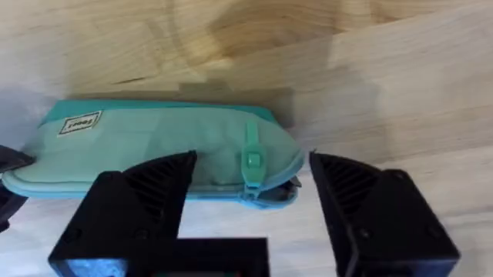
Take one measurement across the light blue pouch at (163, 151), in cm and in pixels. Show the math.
Real span ≈ 22.3 cm
Endpoints: (27, 145), (302, 159)
Span in pixels = √((302 - 27)² + (159 - 145)²) = 275 px
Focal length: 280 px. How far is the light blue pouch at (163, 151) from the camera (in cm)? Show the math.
Depth = focal length × real span / span in pixels = 280 × 22.3 / 275 = 22.7 cm
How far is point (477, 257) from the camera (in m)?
0.348
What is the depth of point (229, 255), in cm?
9.6
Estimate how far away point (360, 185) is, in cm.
14.1
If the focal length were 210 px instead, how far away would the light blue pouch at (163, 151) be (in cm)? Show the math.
Depth = focal length × real span / span in pixels = 210 × 22.3 / 275 = 17.0 cm
